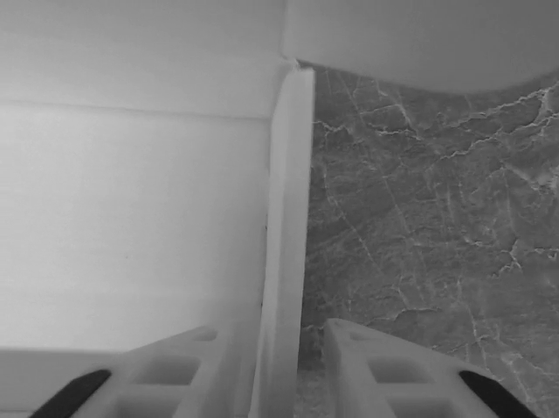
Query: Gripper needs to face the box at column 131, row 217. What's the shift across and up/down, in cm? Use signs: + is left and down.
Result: 5.0, -2.0
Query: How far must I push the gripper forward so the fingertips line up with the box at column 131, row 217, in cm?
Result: 3.0
